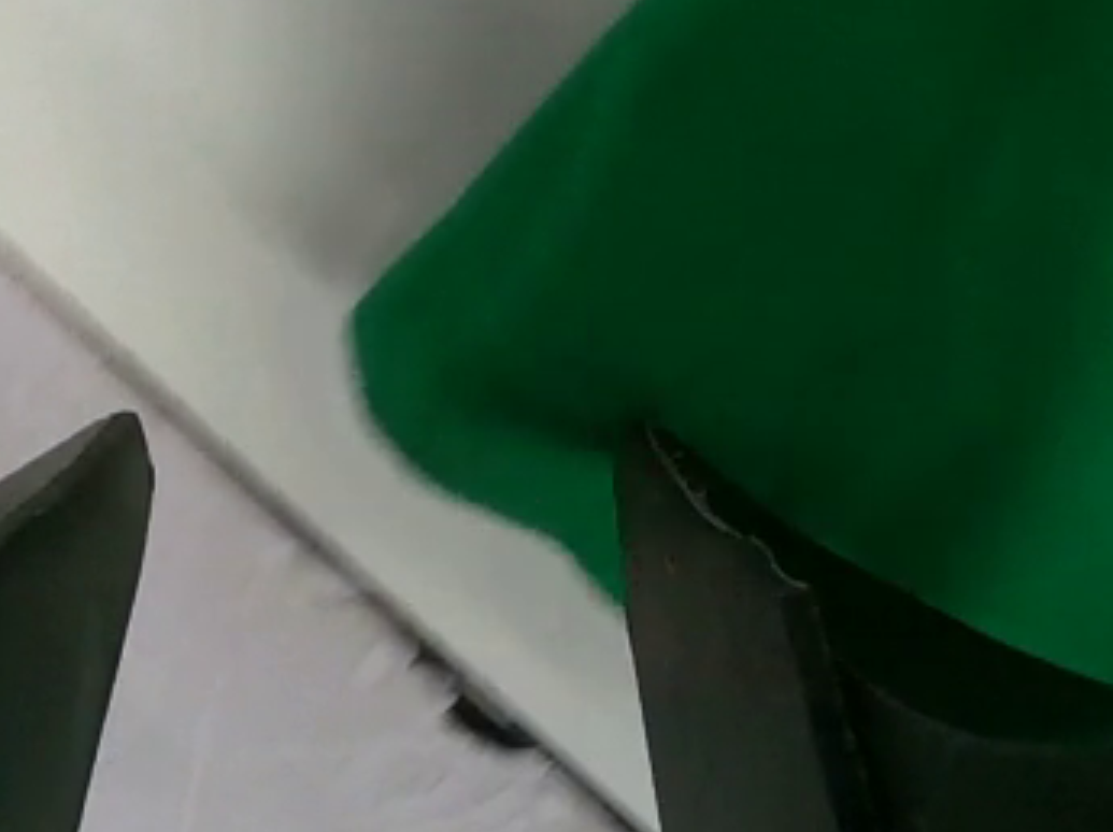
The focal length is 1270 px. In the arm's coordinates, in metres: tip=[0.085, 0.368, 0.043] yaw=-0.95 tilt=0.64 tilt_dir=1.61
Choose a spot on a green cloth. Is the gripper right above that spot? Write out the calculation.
Green cloth: pixel (1001, 191)
Spot straight below the gripper: (429, 410)
Error right in the picture ~ 0.055 m
Error up in the picture ~ 0.041 m
Picture right, in the arm's axes = (cos(yaw), sin(yaw)) = (cos(-0.95), sin(-0.95)) = (0.582, -0.813)
Picture up, in the arm's axes = (-sin(yaw), cos(yaw)) = (0.813, 0.582)
Move = error right * picture right + error up * picture up = 0.055 * (0.582, -0.813) + 0.041 * (0.813, 0.582) = (0.065, -0.021) m
Target = tip + move = (0.085, 0.368) + (0.065, -0.021) = (0.150, 0.347) m
Distance to move = sqrt(0.065**2 + (-0.021)**2) = 0.068 m
Lined up (within 0.02 m)? 0.068 >= 0.02, so no
